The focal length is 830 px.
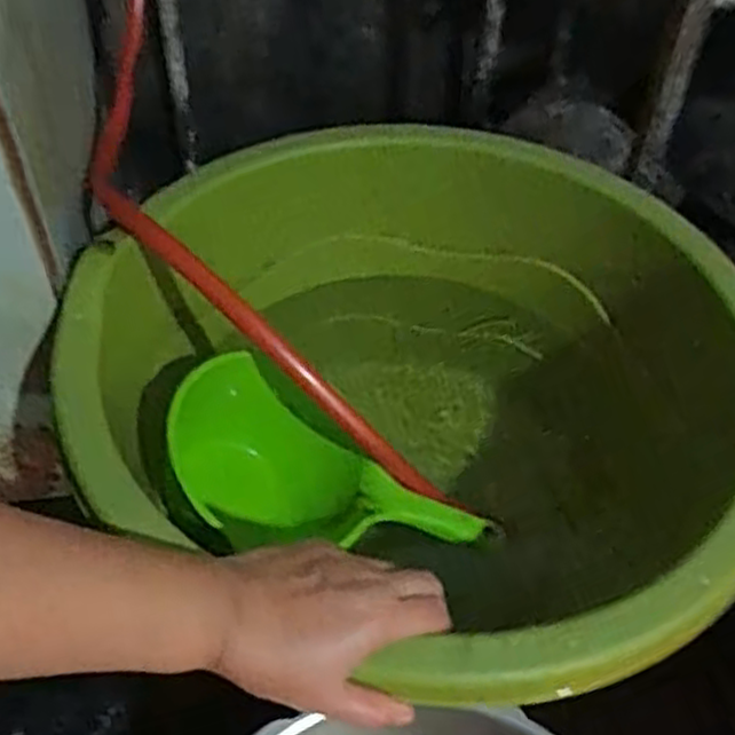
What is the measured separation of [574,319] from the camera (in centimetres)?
78.6

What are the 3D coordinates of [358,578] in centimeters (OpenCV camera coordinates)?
(-0.5, 11.0, 42.9)

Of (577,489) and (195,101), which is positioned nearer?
(577,489)

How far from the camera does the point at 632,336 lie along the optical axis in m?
0.770

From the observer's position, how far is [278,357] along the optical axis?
0.602 m

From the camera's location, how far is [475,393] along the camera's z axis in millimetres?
818

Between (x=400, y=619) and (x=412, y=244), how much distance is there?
446mm

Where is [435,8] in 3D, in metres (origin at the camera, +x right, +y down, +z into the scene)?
(0.087, -0.455, 1.077)

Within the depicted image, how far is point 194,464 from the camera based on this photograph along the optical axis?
0.681 metres

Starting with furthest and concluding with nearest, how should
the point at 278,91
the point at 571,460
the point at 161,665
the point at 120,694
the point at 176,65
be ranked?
the point at 278,91, the point at 176,65, the point at 571,460, the point at 120,694, the point at 161,665

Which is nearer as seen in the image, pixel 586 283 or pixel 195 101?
pixel 586 283

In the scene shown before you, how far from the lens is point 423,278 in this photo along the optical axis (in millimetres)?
817

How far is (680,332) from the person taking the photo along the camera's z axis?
2.486 feet

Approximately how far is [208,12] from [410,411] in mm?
546

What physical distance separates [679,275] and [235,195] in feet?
1.293

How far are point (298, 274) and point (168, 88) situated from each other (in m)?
0.406

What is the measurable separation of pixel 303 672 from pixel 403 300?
472 millimetres

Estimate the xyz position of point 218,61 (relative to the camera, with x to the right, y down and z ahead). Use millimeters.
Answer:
(-187, -383, 1060)

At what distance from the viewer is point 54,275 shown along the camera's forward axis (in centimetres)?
58.3

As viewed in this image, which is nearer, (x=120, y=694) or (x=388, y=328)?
(x=120, y=694)

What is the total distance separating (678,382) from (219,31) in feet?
2.233

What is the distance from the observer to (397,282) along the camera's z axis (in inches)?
32.12

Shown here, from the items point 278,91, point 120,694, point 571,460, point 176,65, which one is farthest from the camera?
point 278,91
